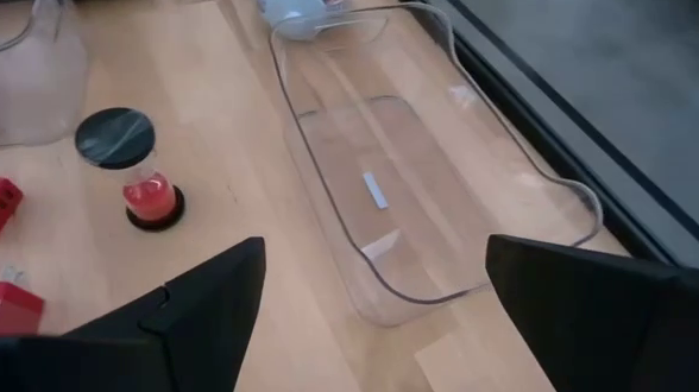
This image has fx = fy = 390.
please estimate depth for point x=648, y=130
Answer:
1.81 m
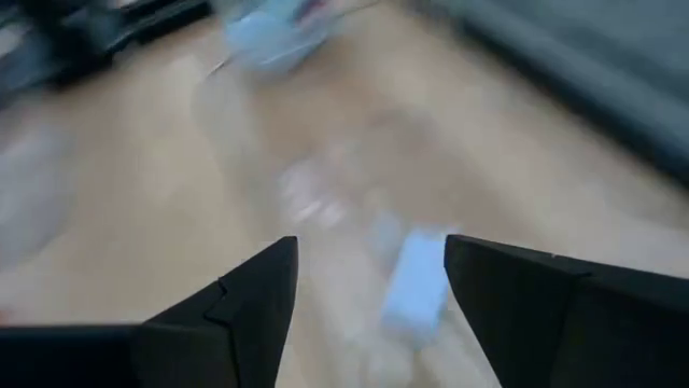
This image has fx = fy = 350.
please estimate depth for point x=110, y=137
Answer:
0.36 m
